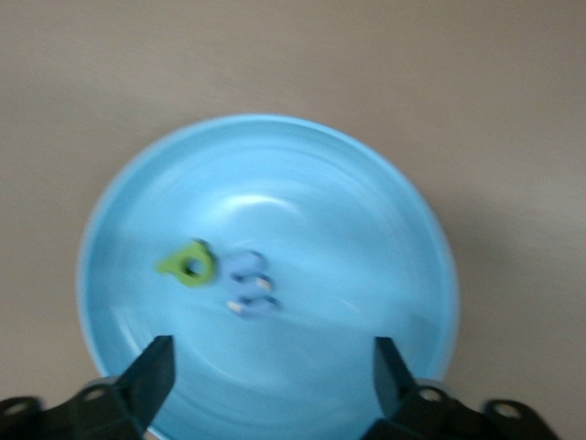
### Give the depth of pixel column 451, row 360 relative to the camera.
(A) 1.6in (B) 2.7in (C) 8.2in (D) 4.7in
(C)

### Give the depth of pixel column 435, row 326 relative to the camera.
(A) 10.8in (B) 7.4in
(B)

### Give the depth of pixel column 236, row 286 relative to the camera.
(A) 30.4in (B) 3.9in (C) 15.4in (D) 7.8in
(D)

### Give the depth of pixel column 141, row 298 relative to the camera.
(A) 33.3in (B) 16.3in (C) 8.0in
(C)

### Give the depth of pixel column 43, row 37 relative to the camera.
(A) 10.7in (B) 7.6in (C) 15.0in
(B)

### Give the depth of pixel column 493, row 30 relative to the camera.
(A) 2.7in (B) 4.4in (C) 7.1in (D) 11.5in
(C)

